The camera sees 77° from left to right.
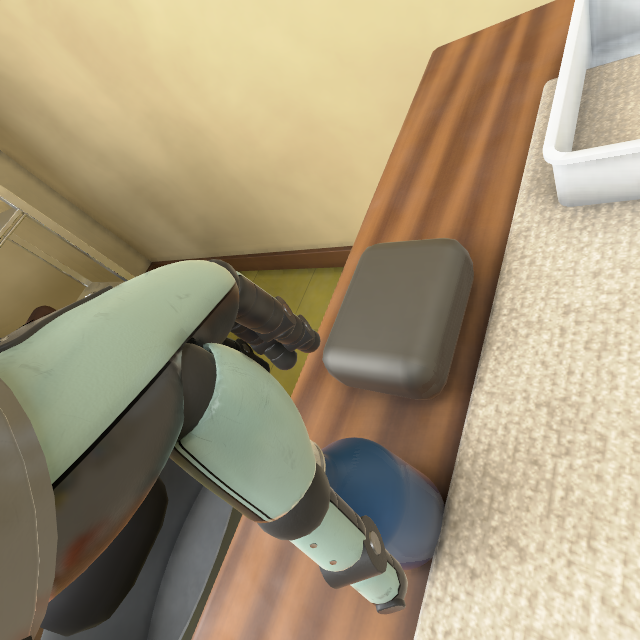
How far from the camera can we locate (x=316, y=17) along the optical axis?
2.533 feet

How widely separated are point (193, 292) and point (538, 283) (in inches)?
9.45

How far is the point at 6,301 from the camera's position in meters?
1.818

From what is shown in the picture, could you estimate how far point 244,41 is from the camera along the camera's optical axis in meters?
0.872

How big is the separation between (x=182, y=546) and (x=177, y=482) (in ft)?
0.653

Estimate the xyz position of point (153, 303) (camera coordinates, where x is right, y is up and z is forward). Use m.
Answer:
(-0.037, 0.004, 0.089)

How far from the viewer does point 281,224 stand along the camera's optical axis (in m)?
1.469

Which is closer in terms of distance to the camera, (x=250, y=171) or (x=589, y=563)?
(x=589, y=563)

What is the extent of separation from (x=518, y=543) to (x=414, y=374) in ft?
0.327

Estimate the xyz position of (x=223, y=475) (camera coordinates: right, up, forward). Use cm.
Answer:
(-2.2, -3.5, 9.0)

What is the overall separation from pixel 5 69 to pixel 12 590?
1.755m

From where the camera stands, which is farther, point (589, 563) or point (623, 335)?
point (623, 335)

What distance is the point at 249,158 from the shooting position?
3.966 ft

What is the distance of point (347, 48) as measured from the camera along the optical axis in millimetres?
803

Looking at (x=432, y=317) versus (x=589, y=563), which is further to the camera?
(x=432, y=317)

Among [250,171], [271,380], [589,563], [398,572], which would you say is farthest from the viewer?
[250,171]

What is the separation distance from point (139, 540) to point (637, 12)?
1063mm

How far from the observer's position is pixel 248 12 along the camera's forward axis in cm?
81.2

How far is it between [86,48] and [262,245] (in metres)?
0.826

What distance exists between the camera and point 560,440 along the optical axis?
0.211 meters

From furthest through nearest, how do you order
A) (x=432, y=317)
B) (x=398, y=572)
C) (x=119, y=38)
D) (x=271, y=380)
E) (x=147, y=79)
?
(x=147, y=79), (x=119, y=38), (x=432, y=317), (x=398, y=572), (x=271, y=380)

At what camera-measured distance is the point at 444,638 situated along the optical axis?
0.195 metres

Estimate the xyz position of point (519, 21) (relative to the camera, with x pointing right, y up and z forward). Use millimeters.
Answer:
(227, 340, 453)
